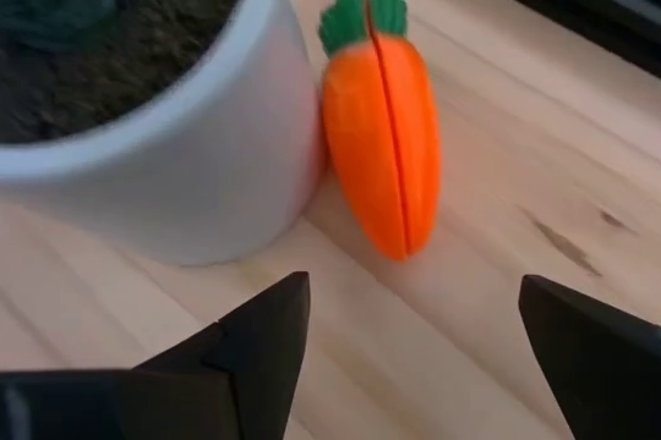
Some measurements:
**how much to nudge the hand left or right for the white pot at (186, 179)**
Left: 0.051 m.

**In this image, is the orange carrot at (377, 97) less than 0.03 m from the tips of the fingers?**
No.

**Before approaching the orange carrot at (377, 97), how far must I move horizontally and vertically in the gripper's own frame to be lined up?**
Left: 0.009 m / up: 0.050 m.

